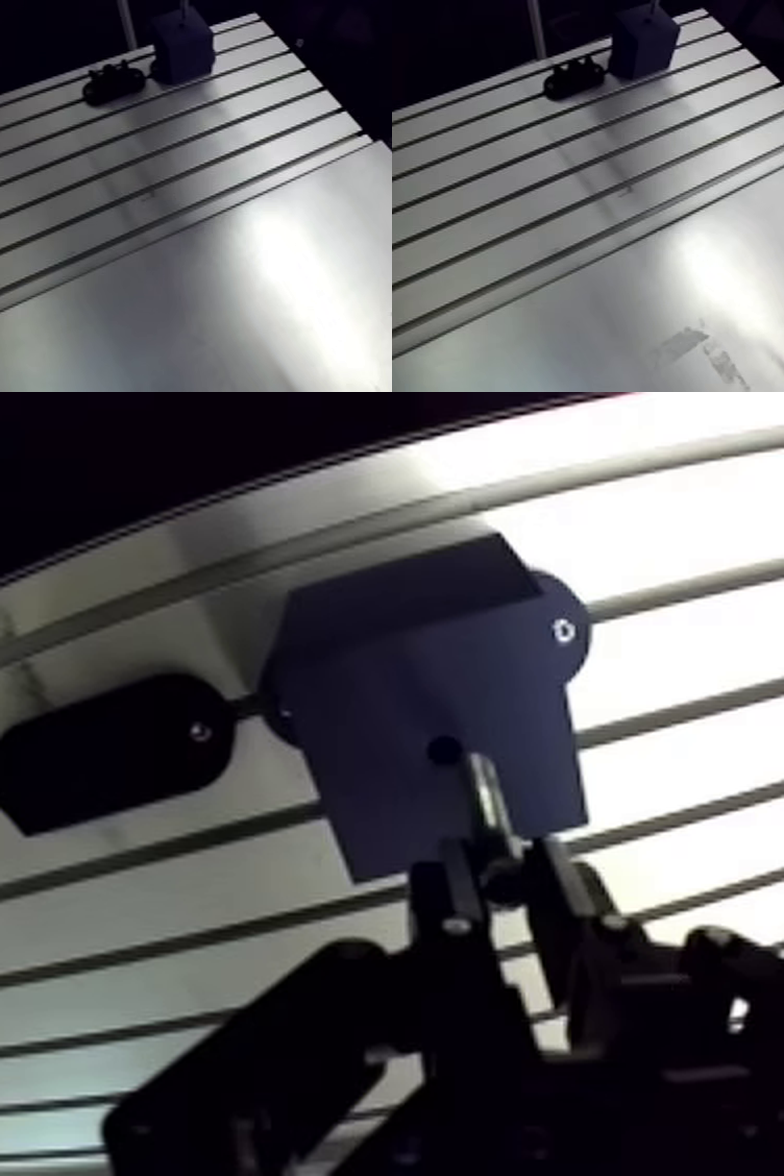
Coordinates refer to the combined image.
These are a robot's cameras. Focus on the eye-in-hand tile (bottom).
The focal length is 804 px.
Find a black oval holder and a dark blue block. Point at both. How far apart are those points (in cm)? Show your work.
Black oval holder: at (105, 752), depth ≈ 28.4 cm
Dark blue block: at (418, 705), depth ≈ 21.3 cm
Difference across the image ≈ 10.9 cm
Depth difference = 28.4 − 21.3 = 7.1 cm
Distance = √(difference across the image² + depth difference²) = √(10.9² + 7.1²) = 13.0 cm
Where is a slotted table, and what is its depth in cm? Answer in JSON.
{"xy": [729, 663], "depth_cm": 28.0}
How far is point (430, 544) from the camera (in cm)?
25.8
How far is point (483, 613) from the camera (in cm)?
20.0
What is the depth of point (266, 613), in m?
0.27
